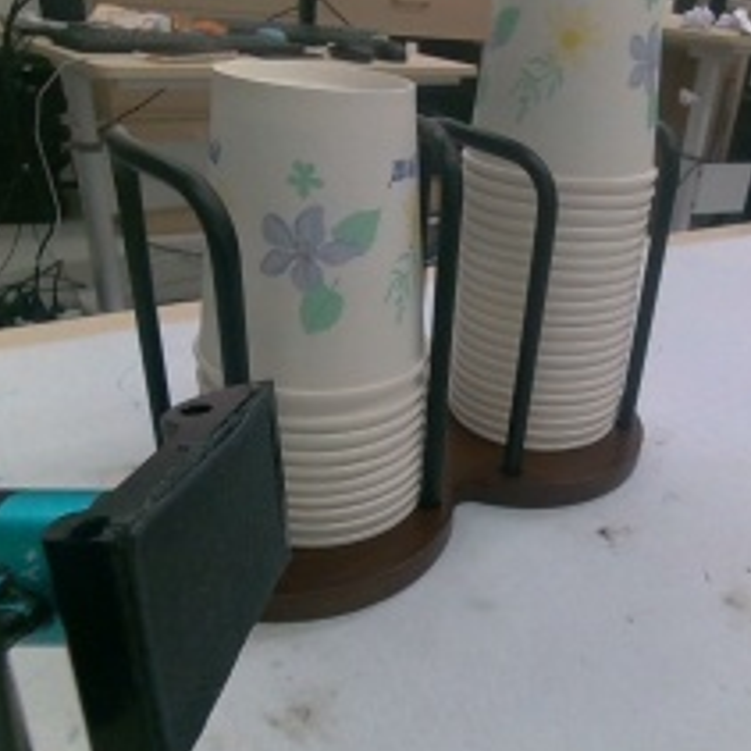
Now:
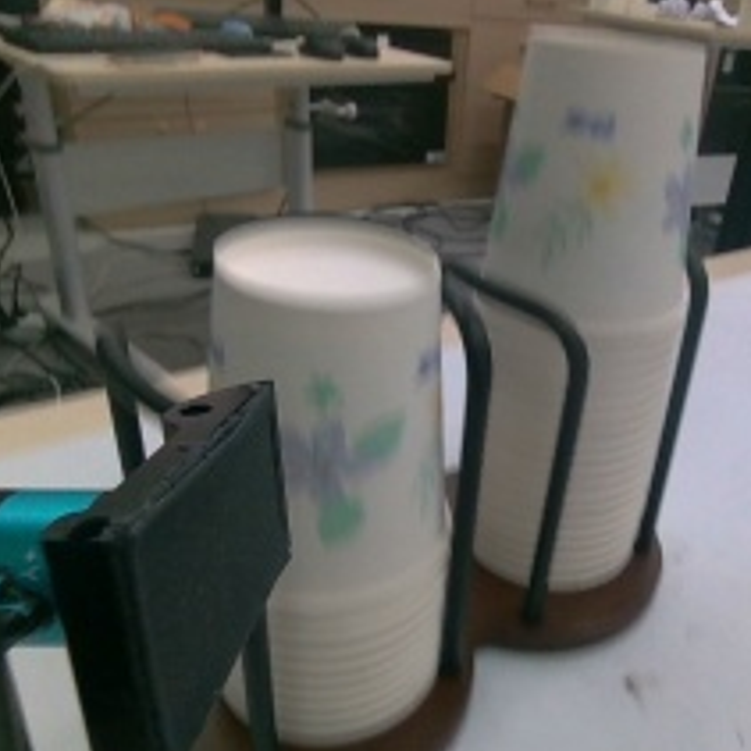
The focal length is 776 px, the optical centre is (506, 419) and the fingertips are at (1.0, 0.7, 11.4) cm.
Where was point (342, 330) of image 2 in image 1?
[323, 119]
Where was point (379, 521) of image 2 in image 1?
[358, 317]
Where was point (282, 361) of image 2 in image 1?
[267, 147]
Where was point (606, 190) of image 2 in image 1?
[576, 42]
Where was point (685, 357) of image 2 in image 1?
[658, 226]
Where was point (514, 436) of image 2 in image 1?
[489, 297]
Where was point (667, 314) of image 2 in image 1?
[637, 176]
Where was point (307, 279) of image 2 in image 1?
[293, 79]
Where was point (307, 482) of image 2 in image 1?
[289, 261]
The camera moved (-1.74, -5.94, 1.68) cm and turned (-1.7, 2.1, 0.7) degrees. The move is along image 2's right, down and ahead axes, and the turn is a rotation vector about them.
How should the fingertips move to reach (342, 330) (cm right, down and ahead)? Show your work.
In image 1: (323, 119)
Lens distortion: small
Corrected for the turn = (323, 119) rotated by (1.7, -2.1, -0.7) degrees = (286, 92)
Disparity in y = 92 − 330 = -238 px
Pixels from centre = 92 − 419 = -327 px
Depth = (focal length × move down − pixels from centre × move ahead) ÷ disparity = (776 × (-5.94) − (-327) × 1.68) ÷ (-238) = (-4609.44 − (-549.36)) ÷ (-238) = -4060.08 ÷ (-238) = 17.1 cm
Right of the camera = (x − centre x) × depth ÷ focal length = (342 − 506) × 17.1 ÷ 776 = -3.6 cm
Down from the camera = (y − centre y) × depth ÷ focal length = (330 − 419) × 17.1 ÷ 776 = -2.0 cm
Offset = (right, down, depth) − fingertips = (-3.6, -2.0, 17.1) − (1.0, 0.7, 11.4) = (-4.6, -2.7, 5.7) cm
If I closed now, would that point be between the fingertips? no
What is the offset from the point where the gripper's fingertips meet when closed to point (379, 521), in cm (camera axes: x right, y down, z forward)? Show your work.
In image 1: (358, 317)
Lens distortion: small
Corrected for the turn = (358, 317) rotated by (1.7, -2.1, -0.7) degrees = (326, 295)
Disparity in y = 295 − 521 = -226 px
Pixels from centre = 295 − 419 = -124 px
Depth = (focal length × move down − pixels from centre × move ahead) ÷ disparity = (776 × (-5.94) − (-124) × 1.68) ÷ (-226) = (-4609.44 − (-208.32)) ÷ (-226) = -4401.12 ÷ (-226) = 19.5 cm
Right of the camera = (x − centre x) × depth ÷ focal length = (379 − 506) × 19.5 ÷ 776 = -3.2 cm
Down from the camera = (y − centre y) × depth ÷ focal length = (521 − 419) × 19.5 ÷ 776 = 2.6 cm
Offset = (right, down, depth) − fingertips = (-3.2, 2.6, 19.5) − (1.0, 0.7, 11.4) = (-4.2, 1.9, 8.1) cm
If I closed now, would that point be between the fingertips? no
